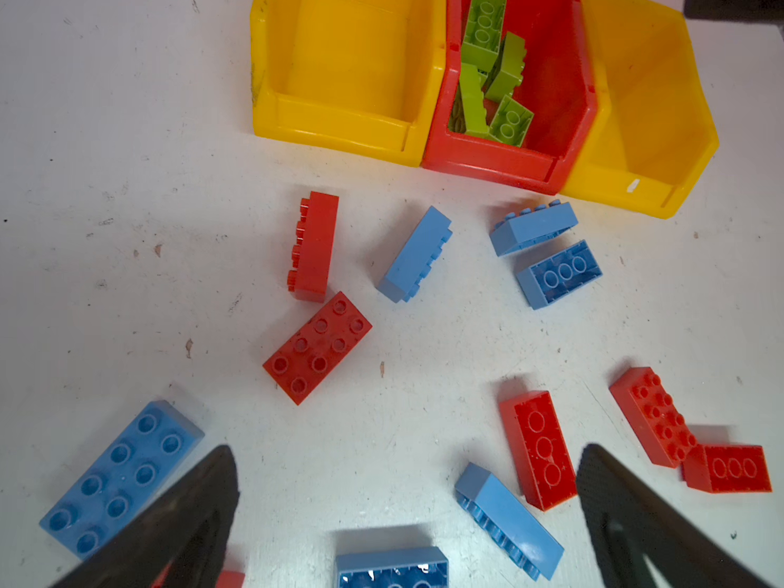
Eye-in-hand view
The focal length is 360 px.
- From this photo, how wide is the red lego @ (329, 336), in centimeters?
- roughly 3.1cm
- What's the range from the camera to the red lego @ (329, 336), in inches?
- roughly 8.9in
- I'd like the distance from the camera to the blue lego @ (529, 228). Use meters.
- roughly 0.276m
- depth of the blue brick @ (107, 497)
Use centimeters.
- roughly 17.6cm
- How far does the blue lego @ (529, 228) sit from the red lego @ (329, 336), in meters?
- roughly 0.168m
